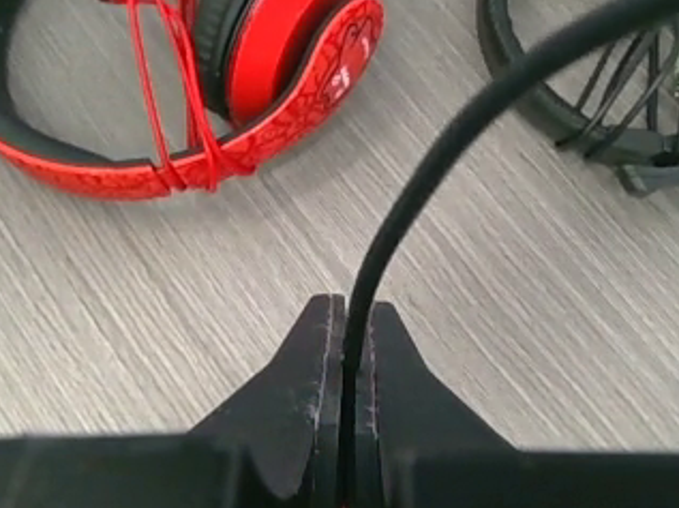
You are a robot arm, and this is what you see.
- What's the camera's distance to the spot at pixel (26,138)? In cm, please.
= 35.0
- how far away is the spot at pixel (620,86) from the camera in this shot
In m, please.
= 0.389
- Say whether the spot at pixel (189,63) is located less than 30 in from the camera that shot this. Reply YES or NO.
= YES
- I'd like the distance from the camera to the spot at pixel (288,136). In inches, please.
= 13.9
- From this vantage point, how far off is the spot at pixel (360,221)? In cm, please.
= 38.7
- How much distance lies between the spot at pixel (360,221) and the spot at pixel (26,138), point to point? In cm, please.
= 14.8
